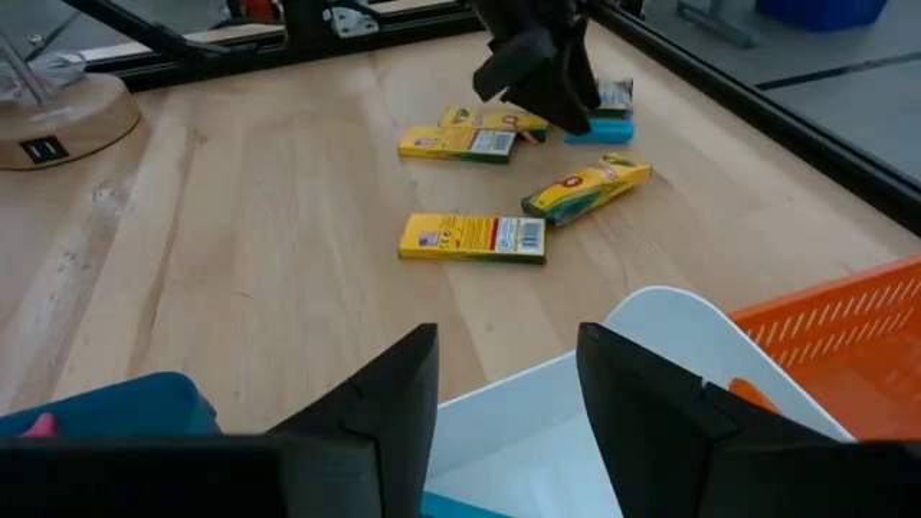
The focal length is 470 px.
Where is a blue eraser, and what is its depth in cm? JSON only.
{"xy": [612, 130], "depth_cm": 39.4}
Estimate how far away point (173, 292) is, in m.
0.31
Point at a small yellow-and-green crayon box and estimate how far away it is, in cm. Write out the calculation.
Position in the image: (468, 144)
Edges: (402, 139), (510, 147)
Size in pixels = sqrt((510 - 402)**2 + (147 - 139)**2) = 108 px
True size ~ 9.5 cm
Depth = focal length * true size / size in pixels = 470 * 9.5 / 108 = 41.3 cm
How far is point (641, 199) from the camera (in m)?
0.35
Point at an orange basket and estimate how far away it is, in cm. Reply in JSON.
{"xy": [836, 331], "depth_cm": 22.7}
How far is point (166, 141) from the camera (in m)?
0.46
